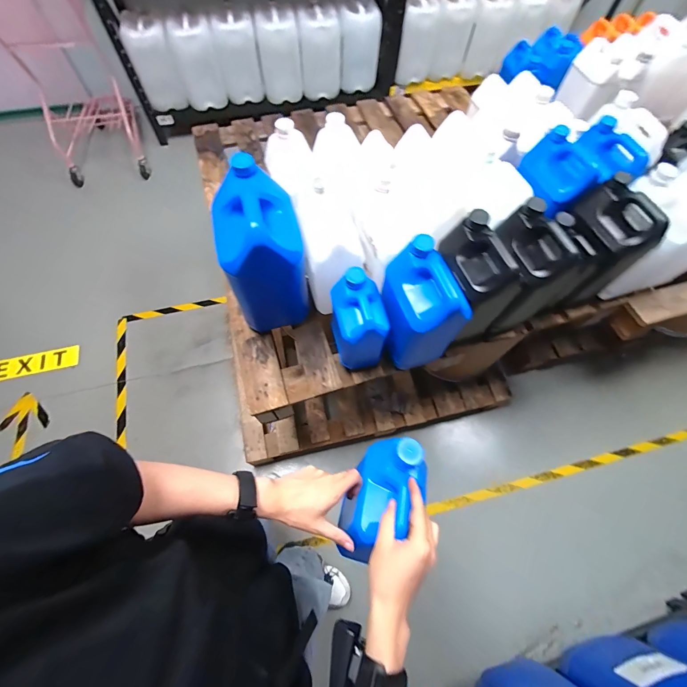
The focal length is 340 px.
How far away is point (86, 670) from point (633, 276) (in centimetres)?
118.7

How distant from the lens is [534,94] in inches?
39.39

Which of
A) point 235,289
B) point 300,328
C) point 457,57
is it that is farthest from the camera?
point 457,57

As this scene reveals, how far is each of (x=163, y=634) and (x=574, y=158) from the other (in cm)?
110.1

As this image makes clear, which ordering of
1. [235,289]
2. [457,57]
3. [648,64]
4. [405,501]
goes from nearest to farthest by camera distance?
[405,501] < [235,289] < [648,64] < [457,57]

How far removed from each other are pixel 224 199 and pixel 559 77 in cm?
129.8

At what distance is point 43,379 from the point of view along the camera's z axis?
1.551m

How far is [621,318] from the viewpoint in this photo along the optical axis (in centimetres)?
107.0

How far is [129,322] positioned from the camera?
163.2cm

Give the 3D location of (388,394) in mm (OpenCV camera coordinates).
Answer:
(182, 207, 1365)

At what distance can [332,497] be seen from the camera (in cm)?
47.8

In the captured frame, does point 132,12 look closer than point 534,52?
No

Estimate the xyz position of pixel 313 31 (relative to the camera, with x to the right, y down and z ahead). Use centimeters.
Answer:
(-16.0, -164.1, 177.8)

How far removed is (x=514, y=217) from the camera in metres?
0.745

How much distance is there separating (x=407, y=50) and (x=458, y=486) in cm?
250.8

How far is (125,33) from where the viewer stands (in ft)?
5.713

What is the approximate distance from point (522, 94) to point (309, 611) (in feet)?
4.670

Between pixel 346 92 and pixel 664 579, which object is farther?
pixel 346 92

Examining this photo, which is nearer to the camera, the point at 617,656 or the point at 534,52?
the point at 617,656

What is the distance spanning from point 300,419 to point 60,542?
113.2cm

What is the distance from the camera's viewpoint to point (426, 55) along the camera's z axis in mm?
2113

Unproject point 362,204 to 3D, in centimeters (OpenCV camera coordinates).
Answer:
(4.5, -32.2, 78.1)

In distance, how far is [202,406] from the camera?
1.592m
